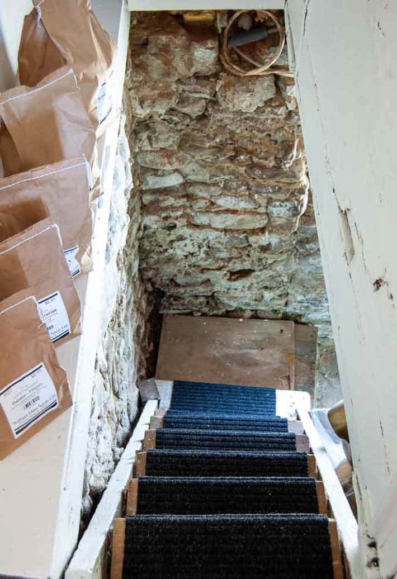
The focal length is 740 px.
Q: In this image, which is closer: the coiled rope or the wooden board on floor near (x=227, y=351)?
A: It looks like the coiled rope is nearer.
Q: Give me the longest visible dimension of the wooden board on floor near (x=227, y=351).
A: It comes to about 0.74 m.
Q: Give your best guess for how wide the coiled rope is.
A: It measures about 0.35 m.
